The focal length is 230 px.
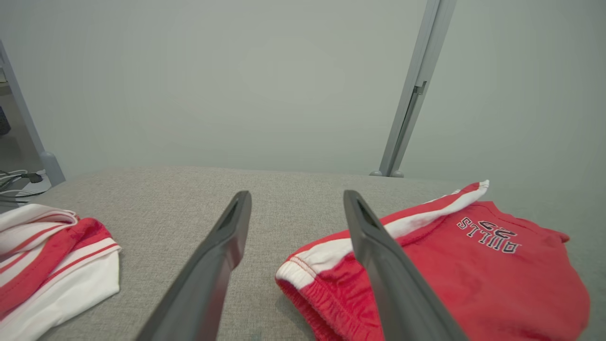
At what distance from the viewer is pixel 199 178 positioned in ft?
1.110

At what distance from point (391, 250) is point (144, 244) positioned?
0.229 meters

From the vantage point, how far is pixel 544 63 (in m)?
0.570

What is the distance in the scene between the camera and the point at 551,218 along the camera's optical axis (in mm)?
324

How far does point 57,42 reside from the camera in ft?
1.601

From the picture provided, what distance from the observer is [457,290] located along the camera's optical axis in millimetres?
176

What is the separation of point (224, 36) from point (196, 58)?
0.083 m

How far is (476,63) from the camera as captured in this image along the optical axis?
0.572 metres

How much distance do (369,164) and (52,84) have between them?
854mm

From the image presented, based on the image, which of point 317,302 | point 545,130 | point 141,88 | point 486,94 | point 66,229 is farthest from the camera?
point 545,130

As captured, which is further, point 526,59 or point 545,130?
point 545,130

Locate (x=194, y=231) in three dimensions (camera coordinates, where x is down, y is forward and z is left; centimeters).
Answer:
(5.0, 23.4, 11.1)

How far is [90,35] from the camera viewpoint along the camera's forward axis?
0.488 m

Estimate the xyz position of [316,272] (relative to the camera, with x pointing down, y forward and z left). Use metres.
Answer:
(0.058, 0.149, -0.009)

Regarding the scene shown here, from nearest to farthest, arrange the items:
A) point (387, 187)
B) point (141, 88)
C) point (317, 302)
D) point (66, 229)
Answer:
point (317, 302) < point (66, 229) < point (387, 187) < point (141, 88)

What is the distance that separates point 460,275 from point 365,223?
17.0 cm

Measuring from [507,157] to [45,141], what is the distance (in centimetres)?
135.4

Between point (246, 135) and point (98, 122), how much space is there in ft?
1.265

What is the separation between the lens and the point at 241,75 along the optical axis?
0.556 metres

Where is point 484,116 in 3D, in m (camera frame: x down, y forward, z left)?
(-0.187, 0.641, -0.512)

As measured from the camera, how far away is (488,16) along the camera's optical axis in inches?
20.47

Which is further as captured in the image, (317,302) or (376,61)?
(376,61)

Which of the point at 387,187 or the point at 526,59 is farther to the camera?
the point at 526,59
